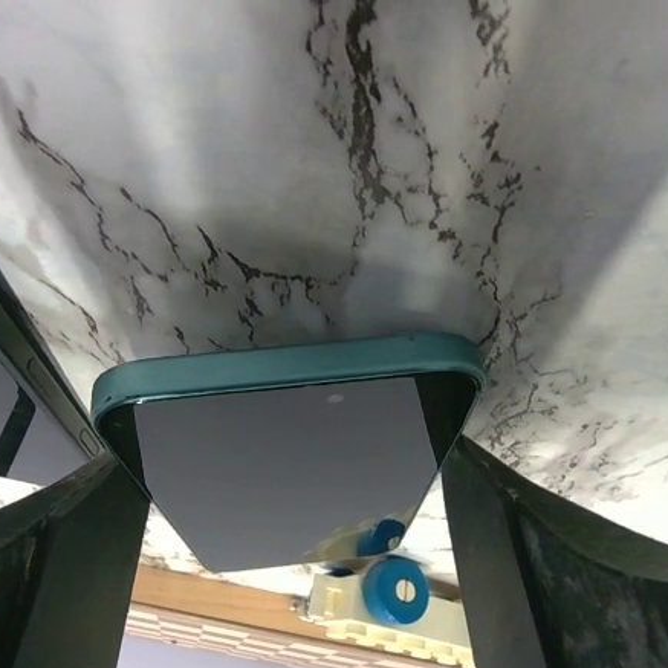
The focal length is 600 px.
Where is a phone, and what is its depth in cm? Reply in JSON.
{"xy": [277, 451], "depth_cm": 13.0}
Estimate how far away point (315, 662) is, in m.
0.511
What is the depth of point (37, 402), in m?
0.152
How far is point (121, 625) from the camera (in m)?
0.125
